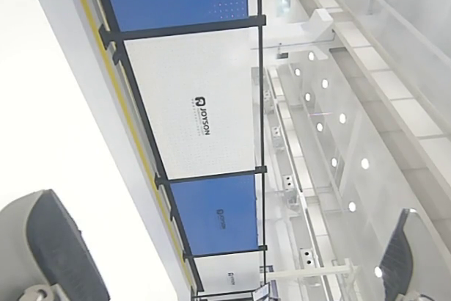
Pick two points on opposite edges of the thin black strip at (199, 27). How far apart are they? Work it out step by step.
Physical span ≈ 101.8 cm
Opposite edges: (108, 38), (266, 20)
Span in the image = sqrt((266 - 108)^2 + (38 - 20)^2) = 159 px
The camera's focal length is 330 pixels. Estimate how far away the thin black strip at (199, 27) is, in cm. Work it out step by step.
Depth = focal length * physical span / span in the image = 330 * 101.8 / 159 = 211.3 cm
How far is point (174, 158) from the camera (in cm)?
270.9
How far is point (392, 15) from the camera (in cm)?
562.0
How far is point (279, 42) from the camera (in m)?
6.13
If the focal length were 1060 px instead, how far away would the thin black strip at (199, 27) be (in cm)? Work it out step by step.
Depth = focal length * physical span / span in the image = 1060 * 101.8 / 159 = 678.7 cm
